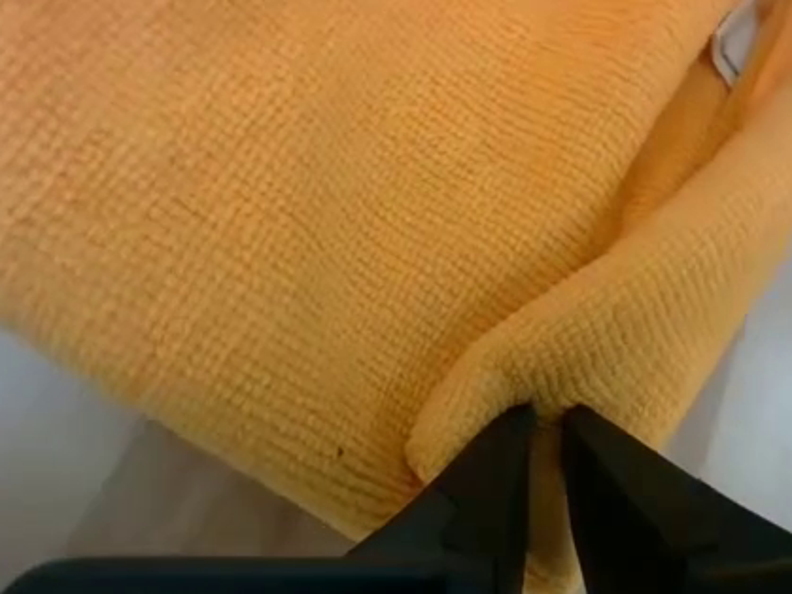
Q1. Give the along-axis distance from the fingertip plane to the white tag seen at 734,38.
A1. 47 mm

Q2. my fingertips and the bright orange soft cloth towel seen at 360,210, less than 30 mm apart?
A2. No

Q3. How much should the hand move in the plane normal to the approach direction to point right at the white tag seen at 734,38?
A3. Right 44 mm and up 69 mm

